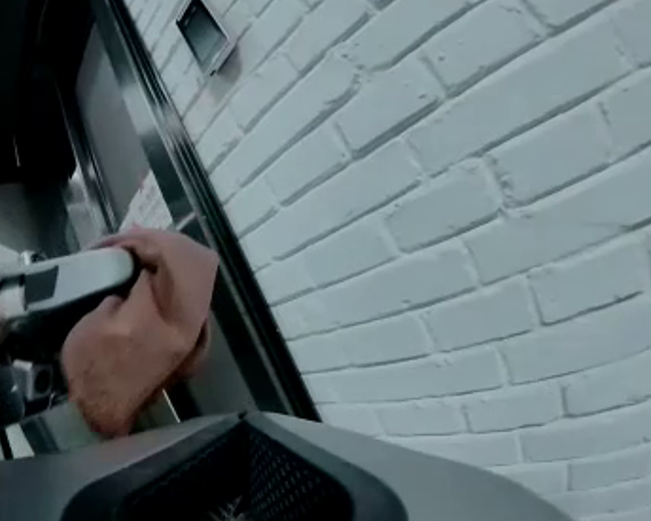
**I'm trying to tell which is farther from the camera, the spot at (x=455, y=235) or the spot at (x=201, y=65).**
The spot at (x=201, y=65).

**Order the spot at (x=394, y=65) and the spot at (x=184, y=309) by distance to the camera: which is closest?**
The spot at (x=184, y=309).

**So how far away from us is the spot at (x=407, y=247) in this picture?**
335 millimetres.

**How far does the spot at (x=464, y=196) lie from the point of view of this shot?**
293 millimetres.

